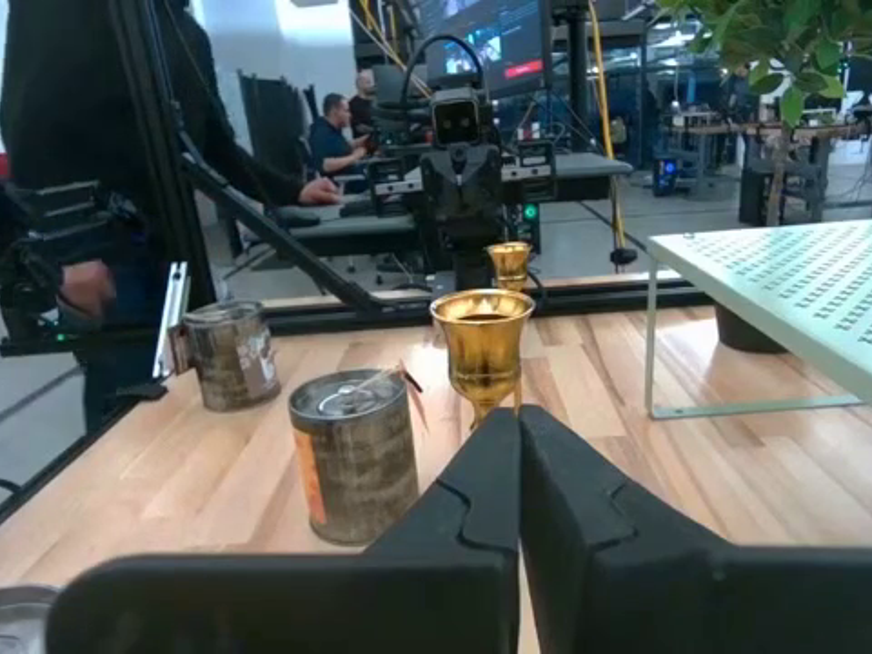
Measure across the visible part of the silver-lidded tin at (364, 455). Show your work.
Real size ≈ 7.0 cm
Opposite edges: (301, 466), (413, 447)
Apparent size = √((413 - 301)² + (466 - 447)²) = 114 px
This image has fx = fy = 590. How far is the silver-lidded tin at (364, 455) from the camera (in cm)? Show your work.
Depth = focal length × real size / apparent size = 590 × 7.0 / 114 = 36.2 cm
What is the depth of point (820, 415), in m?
0.477
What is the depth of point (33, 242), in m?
0.743
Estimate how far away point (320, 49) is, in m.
4.974
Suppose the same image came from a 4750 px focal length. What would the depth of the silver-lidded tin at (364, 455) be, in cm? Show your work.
Depth = focal length × real size / apparent size = 4750 × 7.0 / 114 = 291.7 cm
